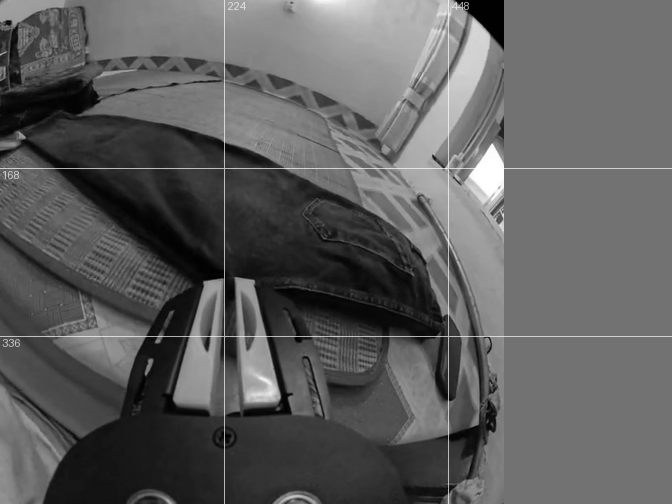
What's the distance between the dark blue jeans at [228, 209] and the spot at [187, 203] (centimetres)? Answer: Approx. 5.6 cm.
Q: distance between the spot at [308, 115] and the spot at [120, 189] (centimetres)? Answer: Approx. 150.7 cm.
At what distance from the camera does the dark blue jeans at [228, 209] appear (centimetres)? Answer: Approx. 26.5 cm.
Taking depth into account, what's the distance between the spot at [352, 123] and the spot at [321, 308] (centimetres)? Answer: Approx. 205.7 cm.
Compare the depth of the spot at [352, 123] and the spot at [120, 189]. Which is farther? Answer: The spot at [352, 123].
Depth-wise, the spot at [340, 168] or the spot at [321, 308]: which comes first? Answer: The spot at [321, 308].
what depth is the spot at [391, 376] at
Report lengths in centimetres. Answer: Approx. 20.2 cm.
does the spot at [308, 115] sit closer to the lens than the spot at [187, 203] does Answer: No.
